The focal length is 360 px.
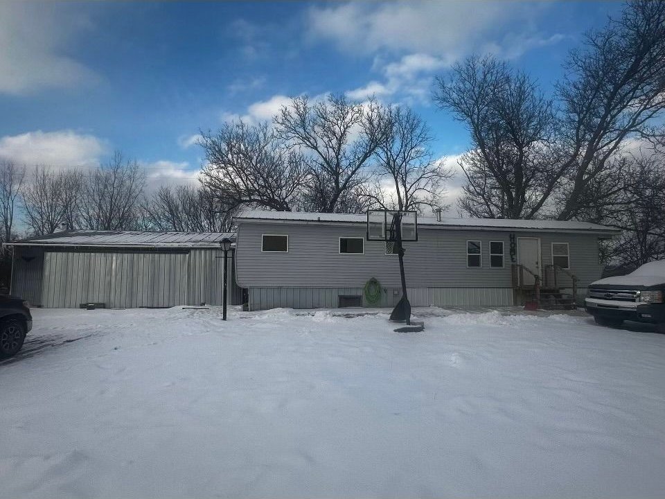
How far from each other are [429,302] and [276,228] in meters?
6.36

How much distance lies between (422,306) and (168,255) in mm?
10102

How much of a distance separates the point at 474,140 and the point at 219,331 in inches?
887

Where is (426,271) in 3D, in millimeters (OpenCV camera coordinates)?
(3591, 835, 13680)

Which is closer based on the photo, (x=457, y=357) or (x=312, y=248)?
(x=457, y=357)

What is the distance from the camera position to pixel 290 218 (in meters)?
12.6

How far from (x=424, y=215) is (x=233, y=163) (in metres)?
15.2

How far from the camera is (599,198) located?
18.8 metres

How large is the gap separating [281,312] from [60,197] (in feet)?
85.5

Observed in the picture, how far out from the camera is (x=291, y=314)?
1094 centimetres

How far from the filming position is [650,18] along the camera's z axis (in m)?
17.0

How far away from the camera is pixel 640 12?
1706 cm

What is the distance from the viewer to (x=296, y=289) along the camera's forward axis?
1291cm

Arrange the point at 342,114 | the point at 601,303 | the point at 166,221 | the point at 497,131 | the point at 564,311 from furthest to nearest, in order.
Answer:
1. the point at 166,221
2. the point at 342,114
3. the point at 497,131
4. the point at 564,311
5. the point at 601,303

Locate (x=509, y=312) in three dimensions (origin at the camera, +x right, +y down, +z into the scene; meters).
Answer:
(5.80, 2.05, 11.71)

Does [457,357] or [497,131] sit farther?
[497,131]

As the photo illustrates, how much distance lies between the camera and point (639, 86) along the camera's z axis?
59.3 feet

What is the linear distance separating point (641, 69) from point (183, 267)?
77.8 ft

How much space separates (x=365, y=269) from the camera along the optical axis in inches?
524

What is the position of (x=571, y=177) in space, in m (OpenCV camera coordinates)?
(13.76, -4.18, 20.62)

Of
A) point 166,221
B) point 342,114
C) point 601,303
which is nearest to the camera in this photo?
point 601,303

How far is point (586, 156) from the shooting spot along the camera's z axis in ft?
65.4
